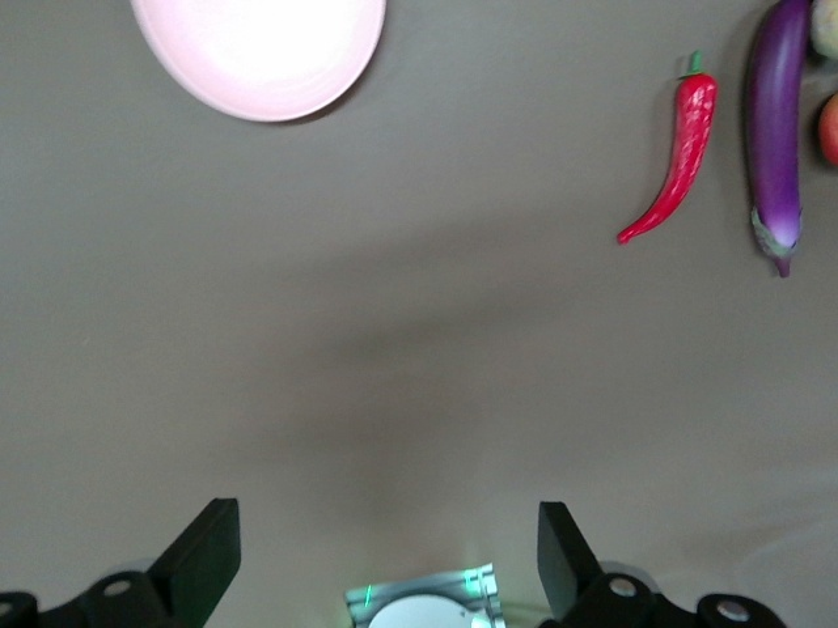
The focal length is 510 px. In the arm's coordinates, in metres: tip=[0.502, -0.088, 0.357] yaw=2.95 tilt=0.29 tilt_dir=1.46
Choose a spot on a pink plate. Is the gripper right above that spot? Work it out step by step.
Pink plate: pixel (262, 54)
Where the gripper would land: (402, 247)
Gap right in the picture ≈ -0.113 m
Gap up in the picture ≈ 0.173 m
Picture right, in the arm's axes = (cos(yaw), sin(yaw)) = (cos(2.95), sin(2.95)) = (-0.982, 0.190)
Picture up, in the arm's axes = (-sin(yaw), cos(yaw)) = (-0.190, -0.982)
Move = gap right · picture right + gap up · picture up = -0.113 · (-0.982, 0.190) + 0.173 · (-0.190, -0.982) = (0.078, -0.191) m
Target = tip + move = (0.502, -0.088) + (0.078, -0.191) = (0.580, -0.279) m
Length of the move = √(0.078² + (-0.191)²) = 0.206 m
Lined up (within 0.02 m)? 0.206 ≥ 0.02, so no
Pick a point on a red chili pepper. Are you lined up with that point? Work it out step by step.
Red chili pepper: pixel (688, 147)
Where the gripper would land: (402, 247)
Gap right in the picture ≈ 0.264 m
Gap up in the picture ≈ 0.091 m
Picture right, in the arm's axes = (cos(yaw), sin(yaw)) = (cos(2.95), sin(2.95)) = (-0.982, 0.190)
Picture up, in the arm's axes = (-sin(yaw), cos(yaw)) = (-0.190, -0.982)
Move = gap right · picture right + gap up · picture up = 0.264 · (-0.982, 0.190) + 0.091 · (-0.190, -0.982) = (-0.277, -0.039) m
Target = tip + move = (0.502, -0.088) + (-0.277, -0.039) = (0.225, -0.127) m
Length of the move = √((-0.277)² + (-0.039)²) = 0.280 m
Lined up (within 0.02 m)? 0.280 ≥ 0.02, so no
